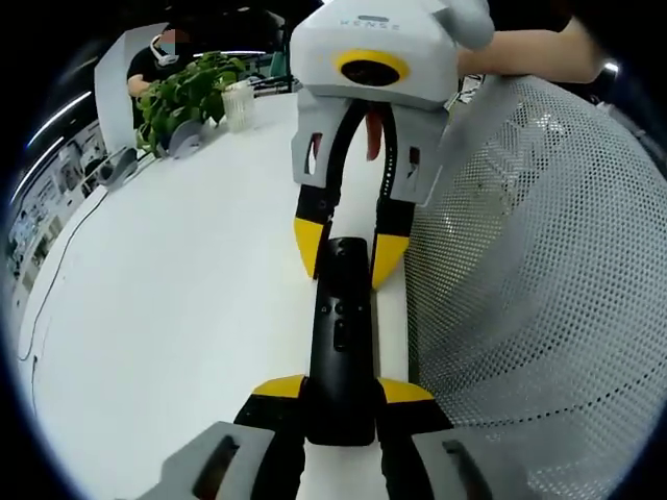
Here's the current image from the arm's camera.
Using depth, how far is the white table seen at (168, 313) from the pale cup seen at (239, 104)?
51.0 centimeters
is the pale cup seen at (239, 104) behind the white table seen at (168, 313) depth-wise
yes
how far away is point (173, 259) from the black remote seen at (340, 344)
19.2 centimeters
